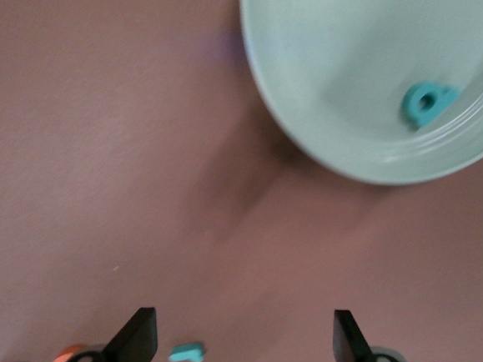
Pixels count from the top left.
lateral/vertical alignment correction for the plate @ (x=336, y=64)
(Unit: metres) Use signs: + is right and up.
Answer: [0.053, 0.139]
What is the distance between the camera and the plate @ (x=336, y=64)? (Unit: metres)
Answer: 0.197
